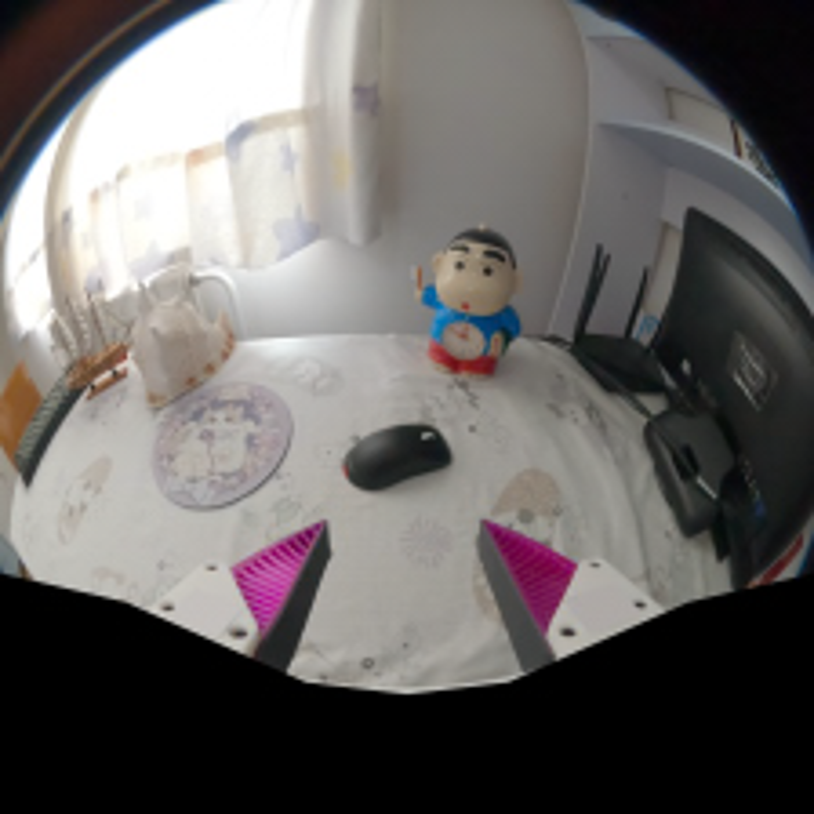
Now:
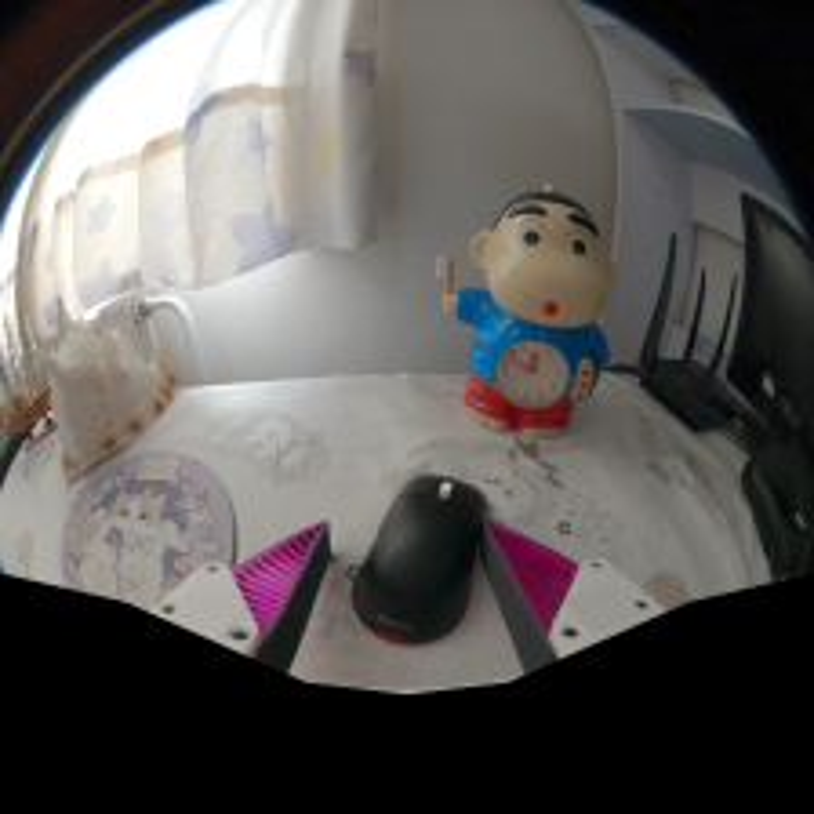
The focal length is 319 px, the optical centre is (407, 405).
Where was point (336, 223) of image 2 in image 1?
[349, 224]
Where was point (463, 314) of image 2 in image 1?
[426, 301]
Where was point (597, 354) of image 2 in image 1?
[508, 329]
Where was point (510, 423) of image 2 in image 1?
[453, 367]
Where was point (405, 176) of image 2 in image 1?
[402, 183]
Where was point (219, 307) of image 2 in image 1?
[255, 277]
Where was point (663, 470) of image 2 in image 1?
[560, 410]
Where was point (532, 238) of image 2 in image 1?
[460, 265]
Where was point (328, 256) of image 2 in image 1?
[343, 242]
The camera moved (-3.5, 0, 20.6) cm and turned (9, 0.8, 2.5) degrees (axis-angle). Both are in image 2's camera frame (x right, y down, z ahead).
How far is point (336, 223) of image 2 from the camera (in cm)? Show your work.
Same point in image 1: (349, 224)
Lens distortion: too large to triangulate
Estimated depth ≈ 40.6 cm
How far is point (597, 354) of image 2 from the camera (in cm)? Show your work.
Same point in image 1: (508, 329)
Lens distortion: too large to triangulate
Estimated depth ≈ 24.7 cm
